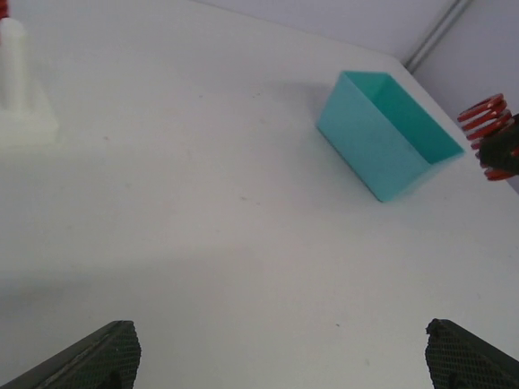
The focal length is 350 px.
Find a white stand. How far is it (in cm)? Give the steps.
Pixel: (23, 120)
Endpoints: (25, 29), (25, 144)
Size in pixels = 144 - 29 = 115 px
Actual size: about 7.1 cm
Depth = focal length * actual size / size in pixels = 350 * 7.1 / 115 = 21.6 cm
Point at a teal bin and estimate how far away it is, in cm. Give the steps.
Pixel: (384, 134)
Endpoints: (339, 78), (423, 177)
Size in pixels = sqrt((423 - 339)^2 + (177 - 78)^2) = 130 px
Actual size: about 13.6 cm
Depth = focal length * actual size / size in pixels = 350 * 13.6 / 130 = 36.6 cm
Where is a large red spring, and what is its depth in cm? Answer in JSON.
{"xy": [489, 116], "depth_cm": 21.6}
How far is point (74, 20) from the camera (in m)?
0.333
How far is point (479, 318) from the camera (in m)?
0.348
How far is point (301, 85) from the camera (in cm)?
46.9
